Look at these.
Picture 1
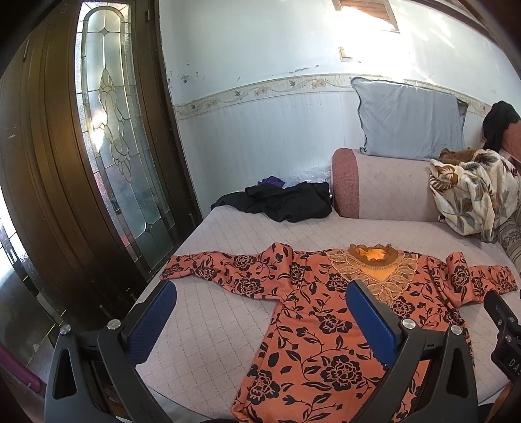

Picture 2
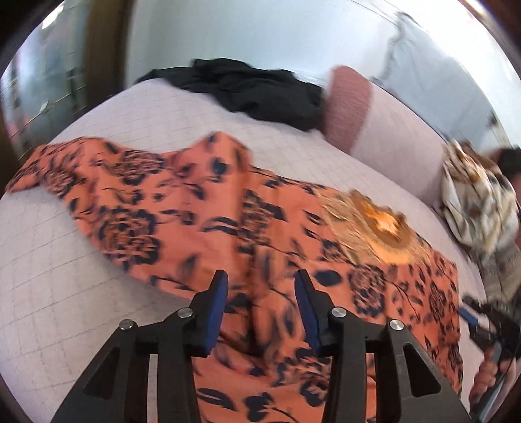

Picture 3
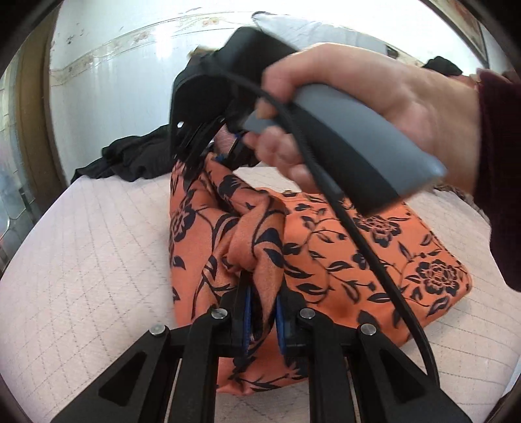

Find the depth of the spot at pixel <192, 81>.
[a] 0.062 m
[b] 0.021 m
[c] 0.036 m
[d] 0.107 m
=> [d]
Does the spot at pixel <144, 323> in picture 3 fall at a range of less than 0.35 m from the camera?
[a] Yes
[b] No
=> [a]
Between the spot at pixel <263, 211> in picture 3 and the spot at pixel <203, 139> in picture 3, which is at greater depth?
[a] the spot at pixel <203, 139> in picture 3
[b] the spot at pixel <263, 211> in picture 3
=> [a]
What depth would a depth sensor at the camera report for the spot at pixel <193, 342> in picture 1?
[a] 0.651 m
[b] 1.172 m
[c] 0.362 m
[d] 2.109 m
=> [c]
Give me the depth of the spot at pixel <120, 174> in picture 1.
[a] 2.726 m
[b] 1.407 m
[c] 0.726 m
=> [c]
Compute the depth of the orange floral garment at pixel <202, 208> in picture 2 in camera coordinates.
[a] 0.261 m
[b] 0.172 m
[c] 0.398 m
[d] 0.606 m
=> [b]
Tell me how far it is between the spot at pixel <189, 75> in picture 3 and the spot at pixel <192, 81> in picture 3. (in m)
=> 0.007 m
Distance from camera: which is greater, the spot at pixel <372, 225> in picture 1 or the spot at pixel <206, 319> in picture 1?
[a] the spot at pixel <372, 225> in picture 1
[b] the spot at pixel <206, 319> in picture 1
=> [a]
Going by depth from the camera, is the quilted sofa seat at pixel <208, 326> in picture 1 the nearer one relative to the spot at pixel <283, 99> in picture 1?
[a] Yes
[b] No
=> [a]
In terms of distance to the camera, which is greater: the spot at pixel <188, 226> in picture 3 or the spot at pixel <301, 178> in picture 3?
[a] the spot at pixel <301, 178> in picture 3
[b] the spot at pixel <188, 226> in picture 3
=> [b]
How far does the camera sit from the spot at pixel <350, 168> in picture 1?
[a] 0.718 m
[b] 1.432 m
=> [a]
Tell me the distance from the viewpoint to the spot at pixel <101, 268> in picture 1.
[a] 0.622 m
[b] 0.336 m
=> [a]
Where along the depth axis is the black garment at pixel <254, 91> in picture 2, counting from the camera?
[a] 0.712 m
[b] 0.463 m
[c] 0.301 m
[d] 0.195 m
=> [c]
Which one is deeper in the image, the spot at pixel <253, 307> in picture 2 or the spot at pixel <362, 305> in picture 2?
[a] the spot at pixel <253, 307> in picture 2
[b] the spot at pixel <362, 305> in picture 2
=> [b]
